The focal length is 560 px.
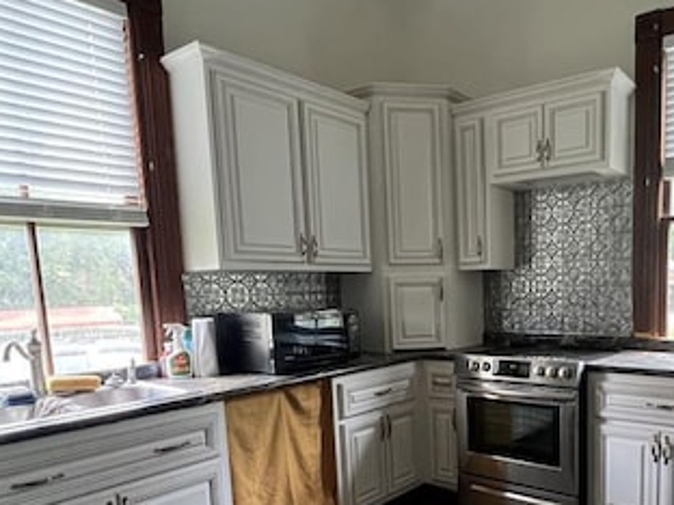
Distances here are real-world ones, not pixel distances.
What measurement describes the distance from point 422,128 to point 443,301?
102 centimetres

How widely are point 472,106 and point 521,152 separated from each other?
441 mm

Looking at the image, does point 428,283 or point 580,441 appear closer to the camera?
point 580,441

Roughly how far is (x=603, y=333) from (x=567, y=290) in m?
0.35

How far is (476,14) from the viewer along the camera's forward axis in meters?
3.85

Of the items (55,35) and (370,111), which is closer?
(55,35)

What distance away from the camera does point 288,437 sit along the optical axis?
2.65 meters

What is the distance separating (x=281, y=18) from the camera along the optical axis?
368 centimetres

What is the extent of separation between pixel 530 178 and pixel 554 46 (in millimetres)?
863

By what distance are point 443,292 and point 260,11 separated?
183 centimetres

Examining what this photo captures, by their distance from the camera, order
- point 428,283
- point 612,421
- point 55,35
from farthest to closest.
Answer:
point 428,283
point 55,35
point 612,421

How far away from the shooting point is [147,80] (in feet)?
10.1

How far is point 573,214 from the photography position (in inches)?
127

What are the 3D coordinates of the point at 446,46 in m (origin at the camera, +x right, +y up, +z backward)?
(0.79, 1.35, -4.03)

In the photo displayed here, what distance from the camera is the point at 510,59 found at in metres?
3.64

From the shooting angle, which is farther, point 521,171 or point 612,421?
point 521,171

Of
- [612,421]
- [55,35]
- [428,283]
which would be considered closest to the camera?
[612,421]

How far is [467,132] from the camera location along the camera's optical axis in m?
3.43

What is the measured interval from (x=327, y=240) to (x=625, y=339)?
1.78 m

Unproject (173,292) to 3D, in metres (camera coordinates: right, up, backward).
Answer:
(-0.74, -0.22, -3.03)

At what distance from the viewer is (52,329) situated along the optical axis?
2767mm

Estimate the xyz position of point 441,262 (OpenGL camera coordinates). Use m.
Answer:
(0.66, -0.06, -3.42)

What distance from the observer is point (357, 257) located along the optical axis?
340cm
